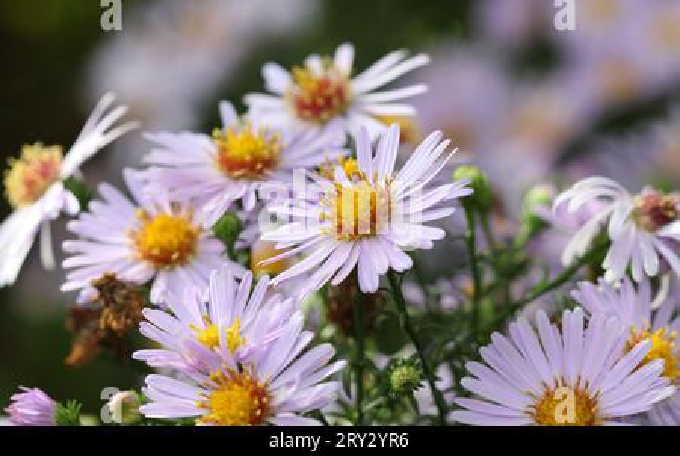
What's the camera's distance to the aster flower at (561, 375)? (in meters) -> 0.245 m from the camera.
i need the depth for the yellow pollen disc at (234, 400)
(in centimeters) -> I'd estimate 23.9 cm.
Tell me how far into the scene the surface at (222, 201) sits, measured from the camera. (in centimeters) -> Estimated at 26.8 cm.
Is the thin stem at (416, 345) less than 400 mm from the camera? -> yes
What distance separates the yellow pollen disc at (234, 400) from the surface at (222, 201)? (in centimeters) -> I'd say 4.0 cm.
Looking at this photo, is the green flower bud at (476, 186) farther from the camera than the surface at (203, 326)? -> yes
